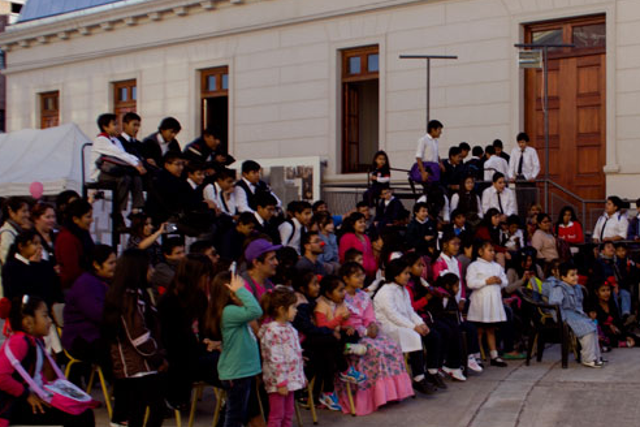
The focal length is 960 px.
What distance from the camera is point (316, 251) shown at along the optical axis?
32.7 feet

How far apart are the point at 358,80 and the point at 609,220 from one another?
8032 millimetres

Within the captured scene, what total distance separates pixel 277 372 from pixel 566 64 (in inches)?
486

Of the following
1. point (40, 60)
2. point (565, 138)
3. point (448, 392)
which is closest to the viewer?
point (448, 392)

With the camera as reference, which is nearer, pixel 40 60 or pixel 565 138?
pixel 565 138

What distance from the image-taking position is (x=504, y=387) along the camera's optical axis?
396 inches

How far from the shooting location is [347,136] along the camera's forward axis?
2163cm

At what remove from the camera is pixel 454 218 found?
13632mm

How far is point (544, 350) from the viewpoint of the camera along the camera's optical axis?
12.5m

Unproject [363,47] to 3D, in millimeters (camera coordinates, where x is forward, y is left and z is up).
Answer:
(21119, -962, 3628)

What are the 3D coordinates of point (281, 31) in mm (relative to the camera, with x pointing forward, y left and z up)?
(22496, 855, 4179)

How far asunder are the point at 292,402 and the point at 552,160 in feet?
38.6

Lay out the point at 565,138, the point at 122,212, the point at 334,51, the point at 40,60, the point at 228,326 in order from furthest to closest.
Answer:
the point at 40,60 → the point at 334,51 → the point at 565,138 → the point at 122,212 → the point at 228,326

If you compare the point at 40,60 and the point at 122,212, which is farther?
the point at 40,60

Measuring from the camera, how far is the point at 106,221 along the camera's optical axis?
507 inches

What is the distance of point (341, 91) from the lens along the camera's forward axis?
21.5 m

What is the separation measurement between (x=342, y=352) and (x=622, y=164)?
9613 millimetres

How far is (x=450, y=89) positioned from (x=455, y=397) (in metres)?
10.7

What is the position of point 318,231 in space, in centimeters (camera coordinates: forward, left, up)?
(1100, 1, -20)

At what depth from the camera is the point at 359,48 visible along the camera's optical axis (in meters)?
21.2

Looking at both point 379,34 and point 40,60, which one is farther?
point 40,60

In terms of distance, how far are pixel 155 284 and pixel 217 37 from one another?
14.9 metres

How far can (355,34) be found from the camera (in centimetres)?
2103
